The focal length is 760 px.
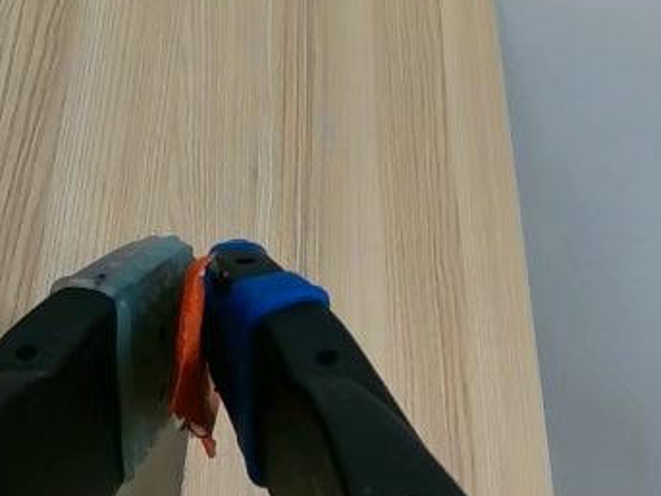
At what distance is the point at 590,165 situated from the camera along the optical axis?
867 millimetres

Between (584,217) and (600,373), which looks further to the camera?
(600,373)

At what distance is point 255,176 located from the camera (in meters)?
0.540

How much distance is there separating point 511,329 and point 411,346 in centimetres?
10.7

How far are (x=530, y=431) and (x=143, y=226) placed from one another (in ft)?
1.109

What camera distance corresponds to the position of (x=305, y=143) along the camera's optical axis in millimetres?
575

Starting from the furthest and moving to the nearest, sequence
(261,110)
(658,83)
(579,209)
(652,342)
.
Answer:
(652,342) → (579,209) → (658,83) → (261,110)

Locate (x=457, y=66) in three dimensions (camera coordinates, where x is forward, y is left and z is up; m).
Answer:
(0.703, -0.116, 0.166)

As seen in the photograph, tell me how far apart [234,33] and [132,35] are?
84 millimetres

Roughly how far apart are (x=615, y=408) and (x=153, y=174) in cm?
84.0

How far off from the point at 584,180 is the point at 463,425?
1.405ft

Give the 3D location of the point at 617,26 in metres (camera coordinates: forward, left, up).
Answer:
(0.754, -0.279, 0.216)

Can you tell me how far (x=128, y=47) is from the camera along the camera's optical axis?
0.520 m

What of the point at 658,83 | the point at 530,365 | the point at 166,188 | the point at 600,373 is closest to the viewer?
the point at 166,188

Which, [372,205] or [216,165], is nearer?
[216,165]

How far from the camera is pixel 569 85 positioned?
0.819 m

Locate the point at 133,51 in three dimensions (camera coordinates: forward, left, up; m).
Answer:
(0.522, 0.138, 0.138)

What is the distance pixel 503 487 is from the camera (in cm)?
56.4

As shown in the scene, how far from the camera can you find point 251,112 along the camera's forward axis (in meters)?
0.558

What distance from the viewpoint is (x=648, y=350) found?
0.997 meters

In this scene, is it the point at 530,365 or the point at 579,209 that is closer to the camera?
the point at 530,365

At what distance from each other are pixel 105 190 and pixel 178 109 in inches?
3.42

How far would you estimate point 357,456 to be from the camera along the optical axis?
7.2 centimetres
